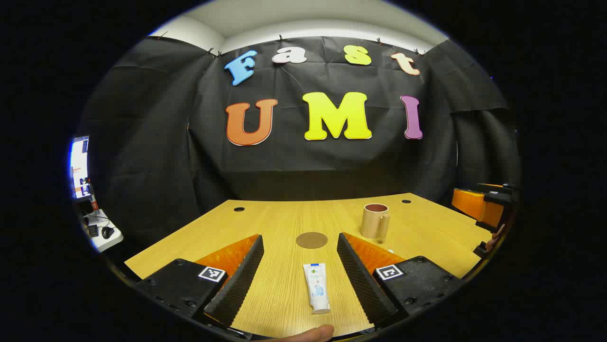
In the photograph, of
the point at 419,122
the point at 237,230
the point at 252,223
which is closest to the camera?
the point at 237,230

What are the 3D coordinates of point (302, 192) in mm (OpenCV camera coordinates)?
(7, 101, 744)

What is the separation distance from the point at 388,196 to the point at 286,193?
549mm

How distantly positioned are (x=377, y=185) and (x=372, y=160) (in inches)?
5.89

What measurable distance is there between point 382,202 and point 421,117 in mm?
627

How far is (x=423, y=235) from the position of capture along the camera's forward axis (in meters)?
0.316

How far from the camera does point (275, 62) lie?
675 mm

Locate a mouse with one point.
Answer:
(107, 232)

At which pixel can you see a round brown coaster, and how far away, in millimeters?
(311, 240), 383 millimeters

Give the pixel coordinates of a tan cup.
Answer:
(374, 221)

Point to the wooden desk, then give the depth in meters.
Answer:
(284, 223), 0.495 meters

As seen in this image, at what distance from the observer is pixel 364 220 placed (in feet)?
1.227

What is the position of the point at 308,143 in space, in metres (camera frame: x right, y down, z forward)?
(0.032, -0.166, 0.717)

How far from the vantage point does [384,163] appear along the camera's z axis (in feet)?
2.297

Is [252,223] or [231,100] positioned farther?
[231,100]

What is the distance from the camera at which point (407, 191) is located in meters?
0.710

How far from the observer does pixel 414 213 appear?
47.2cm

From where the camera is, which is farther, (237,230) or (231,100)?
(231,100)

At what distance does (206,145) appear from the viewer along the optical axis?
0.663 metres

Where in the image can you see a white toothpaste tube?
[317, 288]

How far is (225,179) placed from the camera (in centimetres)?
72.6

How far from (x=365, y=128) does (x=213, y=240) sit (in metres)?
0.831
